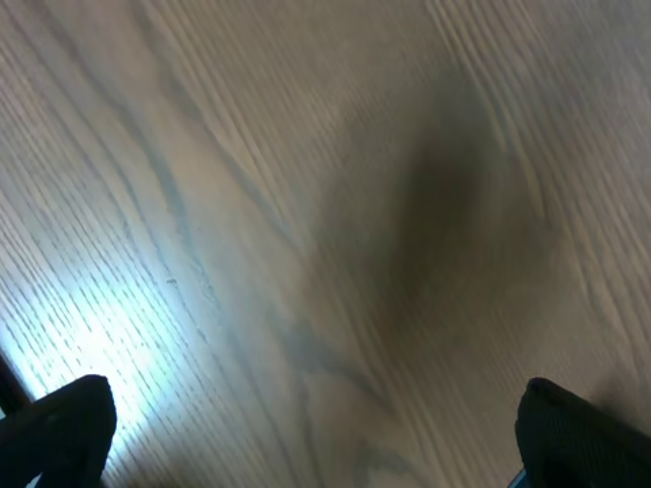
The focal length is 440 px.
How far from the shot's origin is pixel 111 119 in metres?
0.29

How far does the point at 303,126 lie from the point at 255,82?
0.152ft

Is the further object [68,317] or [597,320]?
[597,320]

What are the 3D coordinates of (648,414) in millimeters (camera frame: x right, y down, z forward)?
(265, 139, 364)

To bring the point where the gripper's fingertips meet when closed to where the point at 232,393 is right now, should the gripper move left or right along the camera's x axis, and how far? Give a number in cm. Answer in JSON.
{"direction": "left", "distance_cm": 6.1}

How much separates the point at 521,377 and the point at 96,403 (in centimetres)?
33.2

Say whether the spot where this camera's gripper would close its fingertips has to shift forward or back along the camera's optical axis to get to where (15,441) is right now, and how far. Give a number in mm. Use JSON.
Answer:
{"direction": "back", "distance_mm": 30}

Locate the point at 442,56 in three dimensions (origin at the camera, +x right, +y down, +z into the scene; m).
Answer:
(0.091, -0.145, 0.343)

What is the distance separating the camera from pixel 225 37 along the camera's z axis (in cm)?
31.2

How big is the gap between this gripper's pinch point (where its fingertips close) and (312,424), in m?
0.24

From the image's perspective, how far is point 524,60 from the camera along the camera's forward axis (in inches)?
14.01

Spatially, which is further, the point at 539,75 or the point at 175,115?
the point at 539,75

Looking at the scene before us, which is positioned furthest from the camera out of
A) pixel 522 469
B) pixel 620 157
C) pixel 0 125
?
pixel 620 157

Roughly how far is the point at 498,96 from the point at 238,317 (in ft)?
0.86

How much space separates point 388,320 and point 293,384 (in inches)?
3.25

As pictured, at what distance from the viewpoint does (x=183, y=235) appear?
0.987 feet

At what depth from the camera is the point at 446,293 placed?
1.100ft

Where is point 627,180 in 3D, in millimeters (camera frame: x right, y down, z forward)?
(250, -52, 369)

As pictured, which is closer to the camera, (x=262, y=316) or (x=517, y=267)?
(x=262, y=316)

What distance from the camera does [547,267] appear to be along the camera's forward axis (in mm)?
352

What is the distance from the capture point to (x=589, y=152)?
0.36 metres

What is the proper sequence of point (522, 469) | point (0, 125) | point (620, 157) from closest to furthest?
point (0, 125) → point (522, 469) → point (620, 157)

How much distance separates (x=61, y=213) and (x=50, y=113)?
6.8 centimetres

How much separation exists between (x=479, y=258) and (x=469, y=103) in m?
0.12

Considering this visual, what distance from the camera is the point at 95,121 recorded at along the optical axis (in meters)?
0.29

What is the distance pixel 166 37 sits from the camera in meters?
0.30

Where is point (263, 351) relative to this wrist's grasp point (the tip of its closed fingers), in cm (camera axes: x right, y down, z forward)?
(-4.0, 4.2, 21.3)
